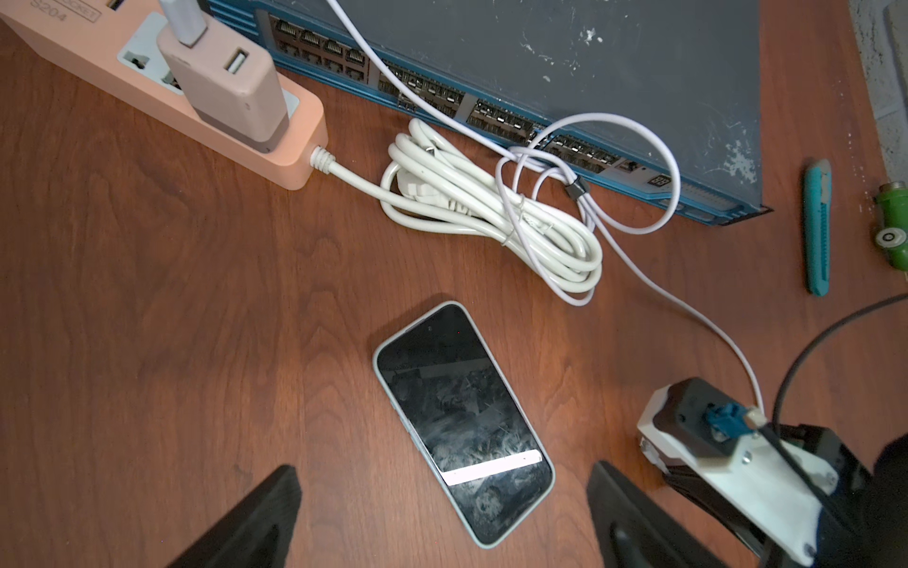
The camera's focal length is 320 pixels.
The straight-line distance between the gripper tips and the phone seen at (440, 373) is 12.0 cm.
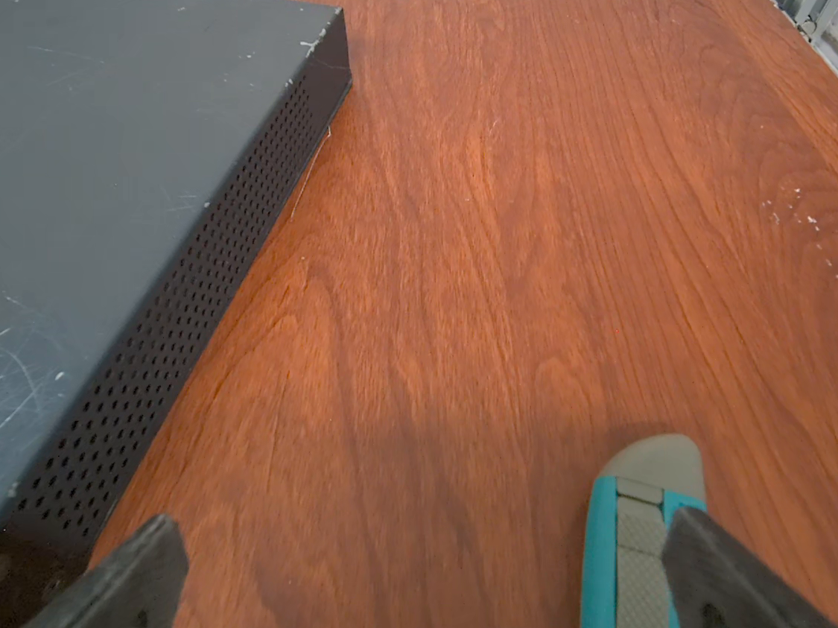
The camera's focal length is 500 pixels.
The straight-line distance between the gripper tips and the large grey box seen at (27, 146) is 21.5 cm.
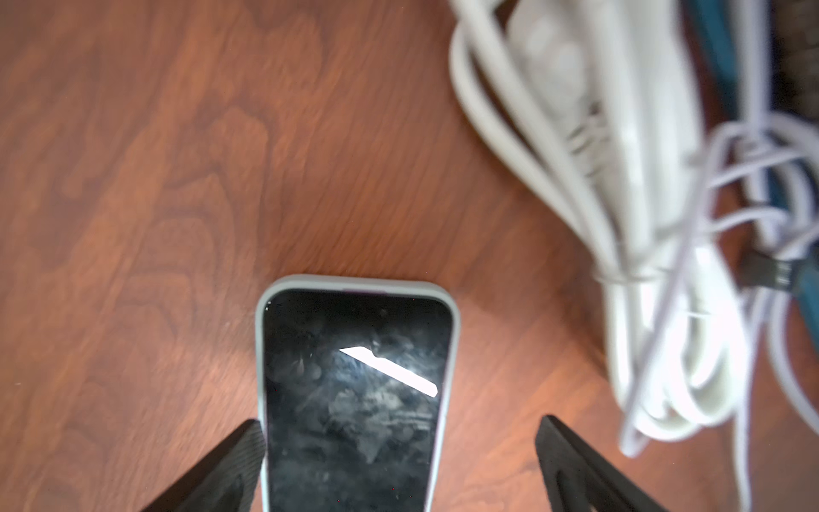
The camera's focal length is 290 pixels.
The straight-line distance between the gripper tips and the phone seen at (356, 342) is 3.2 cm.
